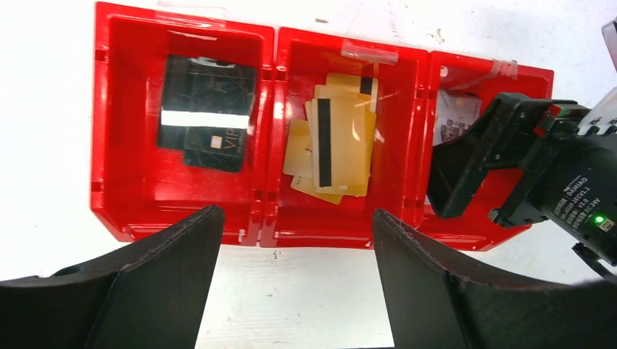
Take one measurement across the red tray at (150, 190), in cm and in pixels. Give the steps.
Actual size ≈ 16.5 cm
Edge pixels: (297, 246), (325, 34)
Apparent size = √((325 − 297)² + (246 − 34)²) = 214 px
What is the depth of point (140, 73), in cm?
26.6
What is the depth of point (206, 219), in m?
0.128
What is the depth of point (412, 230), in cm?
11.1
